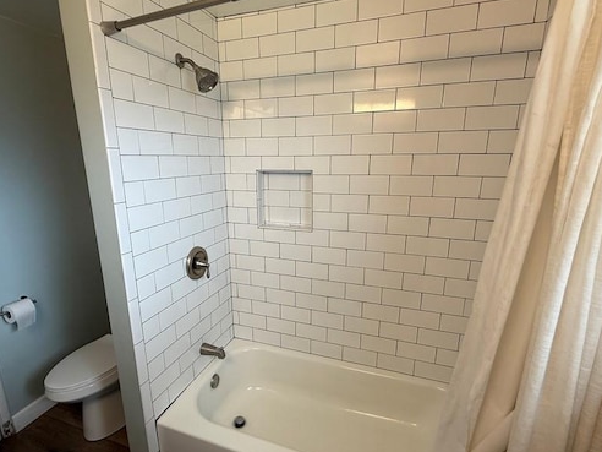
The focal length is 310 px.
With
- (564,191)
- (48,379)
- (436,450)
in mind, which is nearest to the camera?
(564,191)

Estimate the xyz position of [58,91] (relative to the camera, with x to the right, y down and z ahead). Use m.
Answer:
(-1.46, -0.80, 1.81)

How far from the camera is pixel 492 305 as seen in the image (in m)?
0.92

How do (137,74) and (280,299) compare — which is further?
(280,299)

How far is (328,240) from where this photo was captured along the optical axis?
1681mm

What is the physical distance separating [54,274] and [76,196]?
0.52 m

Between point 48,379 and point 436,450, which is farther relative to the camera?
point 48,379

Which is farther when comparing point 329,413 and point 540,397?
point 329,413

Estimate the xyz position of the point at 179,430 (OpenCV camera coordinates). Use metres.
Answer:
(-0.54, 0.91, 1.32)

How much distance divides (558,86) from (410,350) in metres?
1.35

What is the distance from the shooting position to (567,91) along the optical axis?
2.55 feet

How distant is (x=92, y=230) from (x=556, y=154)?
2482 mm

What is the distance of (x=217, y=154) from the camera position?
5.56ft

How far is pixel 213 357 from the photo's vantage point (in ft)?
5.72

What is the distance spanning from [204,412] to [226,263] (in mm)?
807

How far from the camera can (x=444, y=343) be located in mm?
1605

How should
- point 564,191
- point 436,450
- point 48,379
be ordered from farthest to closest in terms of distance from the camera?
point 48,379 → point 436,450 → point 564,191

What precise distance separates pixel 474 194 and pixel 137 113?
1.46m

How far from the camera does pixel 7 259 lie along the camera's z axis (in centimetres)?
160

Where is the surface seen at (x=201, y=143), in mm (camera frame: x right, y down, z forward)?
(-511, -413, 1556)

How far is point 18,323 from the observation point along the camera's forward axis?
1.57 metres

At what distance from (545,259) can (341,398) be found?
140 cm

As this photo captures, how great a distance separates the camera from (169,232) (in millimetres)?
1367
